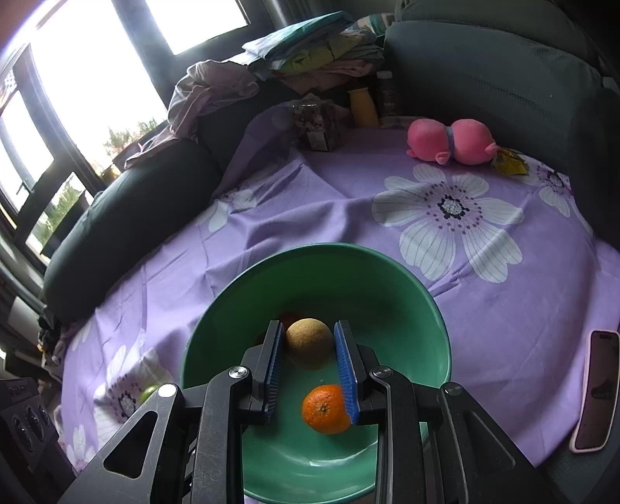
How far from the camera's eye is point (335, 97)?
52.1 cm

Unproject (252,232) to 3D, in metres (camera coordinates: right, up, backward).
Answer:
(-0.086, 0.052, -0.356)

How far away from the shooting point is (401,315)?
18.2 centimetres

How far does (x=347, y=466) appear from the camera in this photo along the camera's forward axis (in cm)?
14.0

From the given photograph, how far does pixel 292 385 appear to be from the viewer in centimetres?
21.1

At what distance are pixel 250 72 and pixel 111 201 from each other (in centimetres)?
48.4

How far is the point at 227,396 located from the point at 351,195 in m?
0.354

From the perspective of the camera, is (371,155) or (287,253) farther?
(371,155)

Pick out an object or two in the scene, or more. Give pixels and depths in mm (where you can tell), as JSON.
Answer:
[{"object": "phone", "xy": [595, 388]}, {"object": "bowl", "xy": [426, 310], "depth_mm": 141}, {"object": "orange", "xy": [326, 407], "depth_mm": 155}]

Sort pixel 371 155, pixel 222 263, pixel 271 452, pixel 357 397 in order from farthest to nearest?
1. pixel 371 155
2. pixel 222 263
3. pixel 271 452
4. pixel 357 397

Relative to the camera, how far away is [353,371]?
0.080 m

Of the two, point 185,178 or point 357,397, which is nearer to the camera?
point 357,397

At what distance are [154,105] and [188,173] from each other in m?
0.848

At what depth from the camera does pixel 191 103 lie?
0.429 metres

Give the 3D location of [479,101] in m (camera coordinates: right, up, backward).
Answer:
(0.371, 0.359, -0.325)

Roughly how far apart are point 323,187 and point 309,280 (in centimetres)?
21.4

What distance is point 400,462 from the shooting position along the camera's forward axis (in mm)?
40

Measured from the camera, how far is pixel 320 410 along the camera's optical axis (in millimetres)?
155
